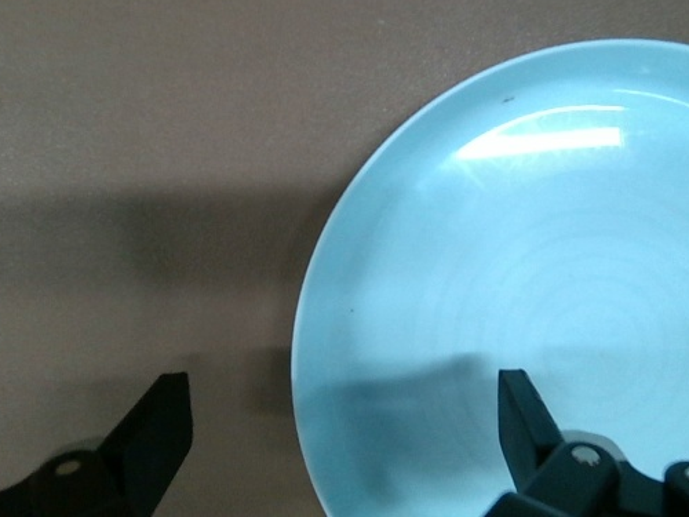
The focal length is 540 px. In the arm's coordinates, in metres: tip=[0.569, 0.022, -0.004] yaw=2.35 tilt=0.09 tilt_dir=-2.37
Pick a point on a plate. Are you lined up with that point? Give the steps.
Plate: at (589, 219)
Going straight down, the gripper lands at: (344, 382)
Error right in the image ≈ 0.075 m
Error up in the image ≈ 0.049 m
Image right, in the arm's axes = (cos(yaw), sin(yaw)) = (cos(2.35), sin(2.35)) = (-0.703, 0.711)
Image up, in the arm's axes = (-sin(yaw), cos(yaw)) = (-0.711, -0.703)
Move = error right × image right + error up × image up = 0.075 × (-0.703, 0.711) + 0.049 × (-0.711, -0.703) = (-0.088, 0.019) m
Goal = tip + move = (0.569, 0.022) + (-0.088, 0.019) = (0.481, 0.041) m
Distance to move = √((-0.088)² + 0.019²) = 0.090 m
Lined up (within 0.02 m)? 0.090 ≥ 0.02, so no
